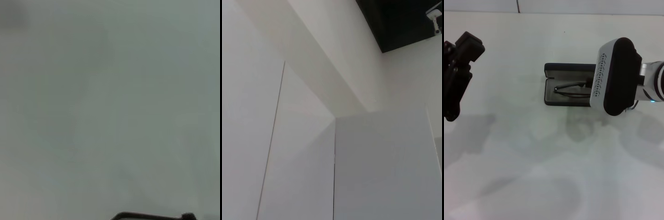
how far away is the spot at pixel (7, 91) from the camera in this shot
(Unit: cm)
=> 29 cm
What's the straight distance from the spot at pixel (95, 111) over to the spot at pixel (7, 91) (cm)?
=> 5 cm
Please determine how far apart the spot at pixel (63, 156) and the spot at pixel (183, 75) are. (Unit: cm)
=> 11 cm
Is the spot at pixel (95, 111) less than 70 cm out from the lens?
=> Yes
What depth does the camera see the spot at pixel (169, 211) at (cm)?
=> 30 cm
